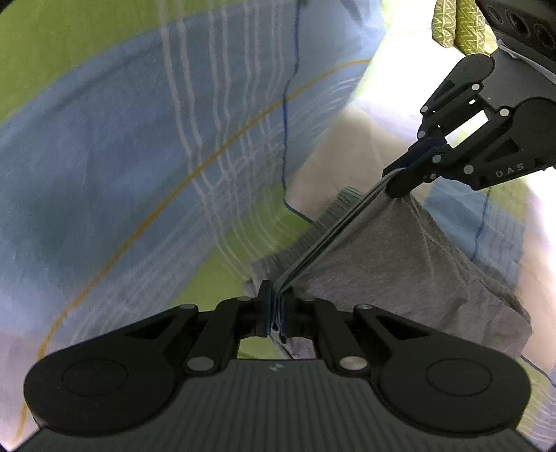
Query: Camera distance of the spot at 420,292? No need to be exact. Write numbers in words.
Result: seventeen centimetres
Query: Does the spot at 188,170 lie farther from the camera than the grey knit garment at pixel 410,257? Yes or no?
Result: no
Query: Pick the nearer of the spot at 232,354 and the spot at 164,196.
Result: the spot at 232,354
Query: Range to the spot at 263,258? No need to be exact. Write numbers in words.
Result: nineteen centimetres
